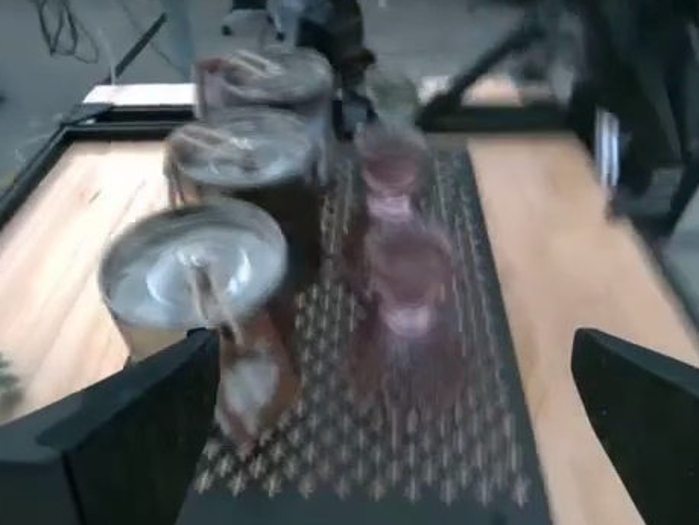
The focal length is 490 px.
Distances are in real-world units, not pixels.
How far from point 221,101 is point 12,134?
3019 millimetres

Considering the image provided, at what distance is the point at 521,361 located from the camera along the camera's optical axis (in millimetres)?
435

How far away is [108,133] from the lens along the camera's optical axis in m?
0.74

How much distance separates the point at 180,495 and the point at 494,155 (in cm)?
68.8

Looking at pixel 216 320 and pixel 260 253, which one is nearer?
pixel 216 320

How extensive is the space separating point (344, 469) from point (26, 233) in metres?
0.53

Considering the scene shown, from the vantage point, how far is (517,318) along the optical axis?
47.3 centimetres

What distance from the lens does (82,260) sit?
0.54 metres

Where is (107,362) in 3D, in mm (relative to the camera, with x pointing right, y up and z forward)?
(-216, -89, 439)

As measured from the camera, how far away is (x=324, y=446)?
0.771 ft

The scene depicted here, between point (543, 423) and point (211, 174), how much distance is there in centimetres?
31.6

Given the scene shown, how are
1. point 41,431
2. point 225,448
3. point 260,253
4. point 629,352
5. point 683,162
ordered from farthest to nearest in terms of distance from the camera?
point 683,162 → point 225,448 → point 260,253 → point 629,352 → point 41,431

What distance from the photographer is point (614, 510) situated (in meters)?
0.34

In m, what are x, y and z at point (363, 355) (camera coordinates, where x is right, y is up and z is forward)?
(0.008, -0.049, 0.260)

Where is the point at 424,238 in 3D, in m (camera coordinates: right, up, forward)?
(0.033, 0.011, 0.219)

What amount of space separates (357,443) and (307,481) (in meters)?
0.03

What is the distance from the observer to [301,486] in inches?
8.75

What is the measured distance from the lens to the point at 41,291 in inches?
19.84

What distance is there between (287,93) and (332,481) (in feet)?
0.76

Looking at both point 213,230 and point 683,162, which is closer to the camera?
point 213,230

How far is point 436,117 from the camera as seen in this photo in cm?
75.1

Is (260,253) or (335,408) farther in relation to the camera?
(335,408)

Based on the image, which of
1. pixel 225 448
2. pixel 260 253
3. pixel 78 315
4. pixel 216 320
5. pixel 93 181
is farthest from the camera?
pixel 93 181
